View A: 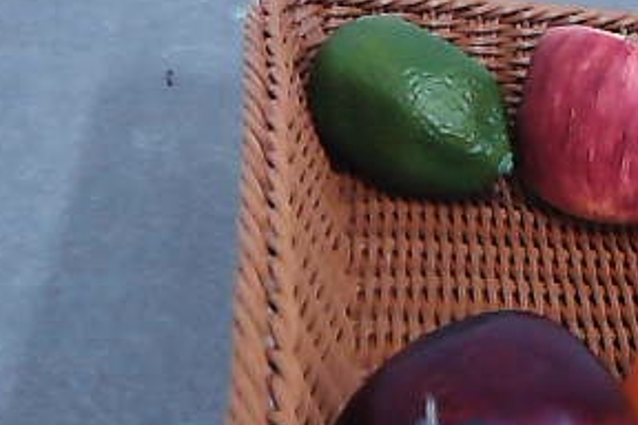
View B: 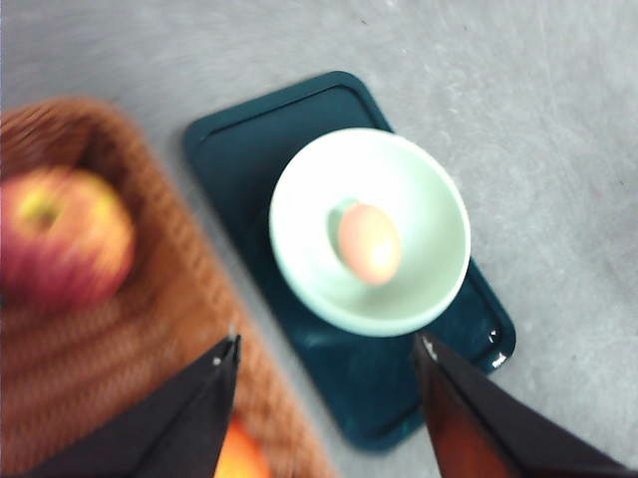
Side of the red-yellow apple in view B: left.
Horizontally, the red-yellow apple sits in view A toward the right.
